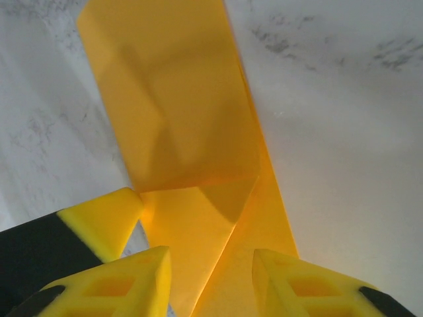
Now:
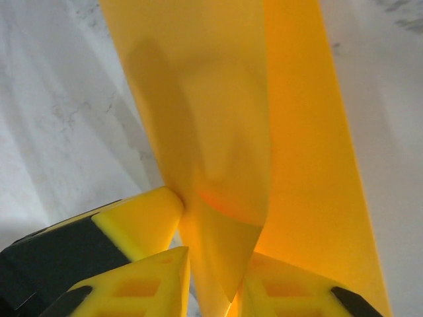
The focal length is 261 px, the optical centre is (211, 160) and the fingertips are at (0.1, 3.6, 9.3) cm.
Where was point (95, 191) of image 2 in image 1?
[70, 199]
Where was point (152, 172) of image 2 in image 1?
[122, 170]
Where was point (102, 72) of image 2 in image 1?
[78, 86]
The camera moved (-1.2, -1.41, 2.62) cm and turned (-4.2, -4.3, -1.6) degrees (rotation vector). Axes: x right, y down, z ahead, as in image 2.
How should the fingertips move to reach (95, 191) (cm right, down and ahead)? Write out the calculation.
Same point in image 1: (70, 199)
Lens distortion: small
Without the rotation = (70, 199) rotated by (4.2, 4.3, 1.6) degrees = (95, 175)
Disparity in y = 175 - 191 = -16 px
Pixels from centre = 175 - 160 = 15 px
Depth = (focal length * move down - pixels from centre * move ahead) / disparity = (261 * (-1.41) - 15 * 2.62) / (-16) = (-368.01 - 39.3) / (-16) = -407.31 / (-16) = 25.5 cm
Right of the camera = (x - centre x) * depth / focal length = (95 - 211) * 25.5 / 261 = -11.3 cm
Down from the camera = (y - centre y) * depth / focal length = (191 - 160) * 25.5 / 261 = 3.0 cm
Offset = (right, down, depth) - fingertips = (-11.3, 3.0, 25.5) - (0.1, 3.6, 9.3) = (-11.4, -0.6, 16.2) cm
Would closing now pinch that exact spot? no
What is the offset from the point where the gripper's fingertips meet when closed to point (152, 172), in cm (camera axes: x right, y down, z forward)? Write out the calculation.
Same point in image 1: (122, 170)
Lens distortion: small
Without the rotation = (122, 170) rotated by (4.2, 4.3, 1.6) degrees = (143, 149)
Disparity in y = 149 - 172 = -23 px
Pixels from centre = 149 - 160 = -11 px
Depth = (focal length * move down - pixels from centre * move ahead) / disparity = (261 * (-1.41) - (-11) * 2.62) / (-23) = (-368.01 - (-28.82)) / (-23) = -339.19 / (-23) = 14.7 cm
Right of the camera = (x - centre x) * depth / focal length = (152 - 211) * 14.7 / 261 = -3.3 cm
Down from the camera = (y - centre y) * depth / focal length = (172 - 160) * 14.7 / 261 = 0.7 cm
Offset = (right, down, depth) - fingertips = (-3.3, 0.7, 14.7) - (0.1, 3.6, 9.3) = (-3.4, -2.9, 5.4) cm
Would closing now pinch that exact spot? no
